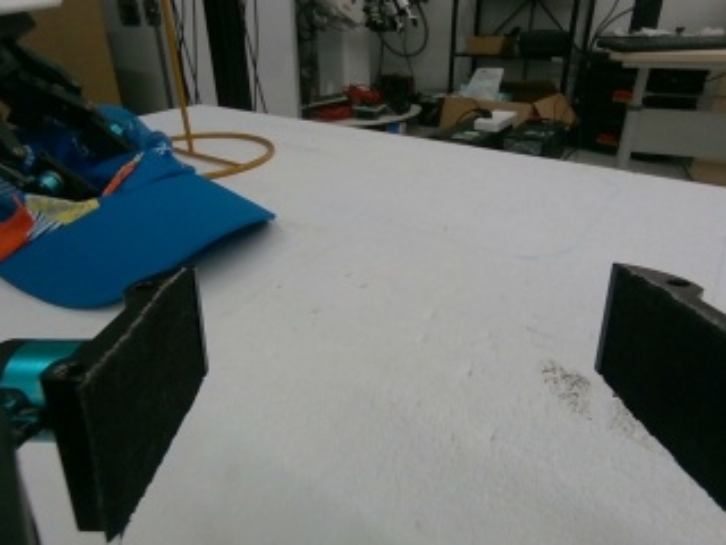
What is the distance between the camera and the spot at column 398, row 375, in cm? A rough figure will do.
About 20 centimetres.
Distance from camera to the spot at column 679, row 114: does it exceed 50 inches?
Yes.
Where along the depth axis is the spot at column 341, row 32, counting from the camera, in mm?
About 3036 millimetres.
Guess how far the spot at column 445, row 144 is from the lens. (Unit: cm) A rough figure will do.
About 50 centimetres.
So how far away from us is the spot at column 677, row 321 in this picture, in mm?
About 83 millimetres.
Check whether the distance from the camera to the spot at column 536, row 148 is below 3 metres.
Yes.
